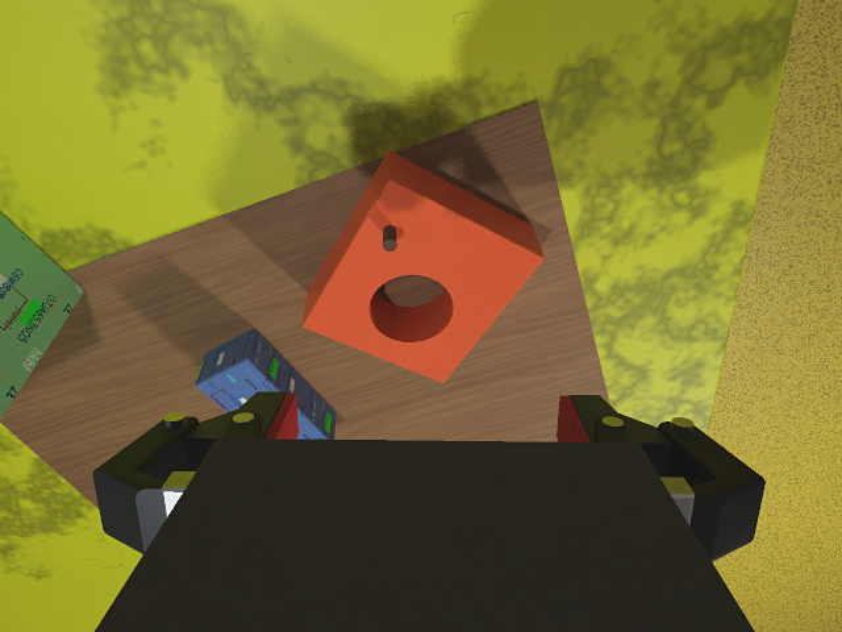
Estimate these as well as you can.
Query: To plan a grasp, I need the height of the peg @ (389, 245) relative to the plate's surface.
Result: approx. 12 mm
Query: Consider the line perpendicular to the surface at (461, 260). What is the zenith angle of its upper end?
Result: approx. 0°
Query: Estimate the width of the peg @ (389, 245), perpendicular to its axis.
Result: approx. 6 mm
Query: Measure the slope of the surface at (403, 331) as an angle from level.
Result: approx. 90°
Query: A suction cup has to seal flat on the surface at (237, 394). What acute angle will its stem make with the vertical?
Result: approx. 0°
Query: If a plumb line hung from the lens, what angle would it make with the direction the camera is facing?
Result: approx. 37°
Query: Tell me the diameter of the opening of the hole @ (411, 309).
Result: approx. 41 mm
